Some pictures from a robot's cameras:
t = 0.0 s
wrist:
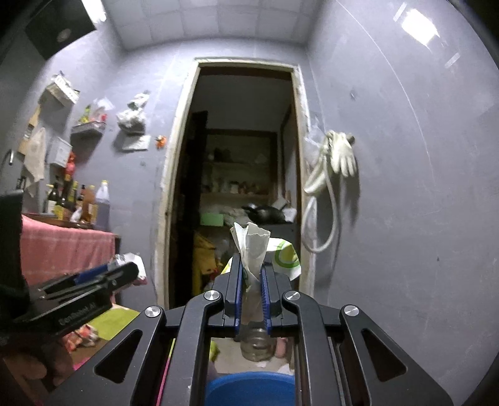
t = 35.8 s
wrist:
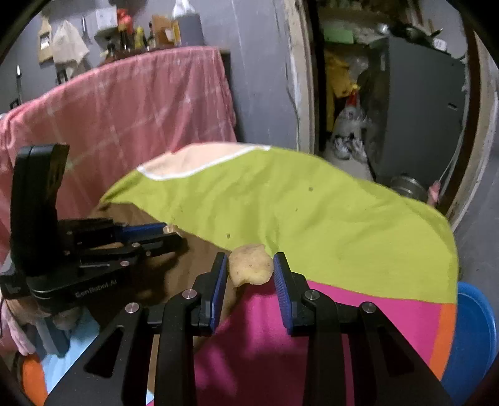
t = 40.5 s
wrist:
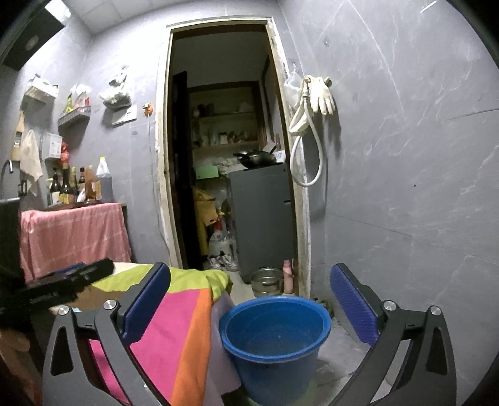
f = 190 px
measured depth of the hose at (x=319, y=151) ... 83.8 cm
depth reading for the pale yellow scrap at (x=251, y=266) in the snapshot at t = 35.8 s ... 11.5 cm
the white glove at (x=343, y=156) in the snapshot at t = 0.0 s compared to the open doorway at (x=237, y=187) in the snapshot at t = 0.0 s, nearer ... The white glove
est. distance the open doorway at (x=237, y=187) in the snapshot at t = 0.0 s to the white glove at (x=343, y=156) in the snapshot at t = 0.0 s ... 164.1 cm
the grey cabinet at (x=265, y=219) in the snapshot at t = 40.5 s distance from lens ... 134.9 cm
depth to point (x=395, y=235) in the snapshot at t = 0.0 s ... 45.2 cm
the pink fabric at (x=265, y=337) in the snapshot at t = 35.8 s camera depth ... 10.8 cm
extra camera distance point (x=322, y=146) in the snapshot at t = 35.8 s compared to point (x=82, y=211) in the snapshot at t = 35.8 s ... 103.3 cm
